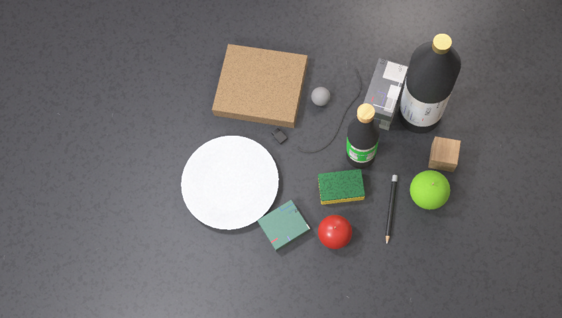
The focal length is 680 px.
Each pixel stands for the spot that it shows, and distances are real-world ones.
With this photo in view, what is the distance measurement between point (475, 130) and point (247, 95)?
1.560 feet

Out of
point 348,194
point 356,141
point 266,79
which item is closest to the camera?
point 356,141

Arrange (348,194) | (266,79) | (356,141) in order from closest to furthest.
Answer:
(356,141) → (348,194) → (266,79)

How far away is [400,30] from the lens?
148.1 cm

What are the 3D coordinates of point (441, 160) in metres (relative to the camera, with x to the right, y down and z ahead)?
(0.312, 0.003, 1.328)

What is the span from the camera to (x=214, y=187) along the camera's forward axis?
4.568 feet

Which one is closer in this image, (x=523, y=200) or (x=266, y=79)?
(x=523, y=200)

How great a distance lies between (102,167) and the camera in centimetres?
142.9

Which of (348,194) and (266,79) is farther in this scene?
(266,79)

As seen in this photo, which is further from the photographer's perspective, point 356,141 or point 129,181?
point 129,181

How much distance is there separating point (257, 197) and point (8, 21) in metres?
0.721

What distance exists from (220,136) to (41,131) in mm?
390

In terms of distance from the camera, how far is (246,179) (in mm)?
1393

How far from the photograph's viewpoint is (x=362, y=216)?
1.355m

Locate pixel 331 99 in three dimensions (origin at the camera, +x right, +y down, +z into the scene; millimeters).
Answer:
(106, -127, 1441)

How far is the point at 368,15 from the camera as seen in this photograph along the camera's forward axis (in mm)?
1499

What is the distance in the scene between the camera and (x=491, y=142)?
138.5cm

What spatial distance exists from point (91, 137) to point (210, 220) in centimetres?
32.8

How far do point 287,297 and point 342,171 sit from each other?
0.269 m

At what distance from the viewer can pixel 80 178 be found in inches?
56.07

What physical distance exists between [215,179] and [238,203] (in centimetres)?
7.1

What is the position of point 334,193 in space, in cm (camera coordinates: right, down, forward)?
(10.5, 6.7, 134.2)

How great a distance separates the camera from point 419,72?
1.182m
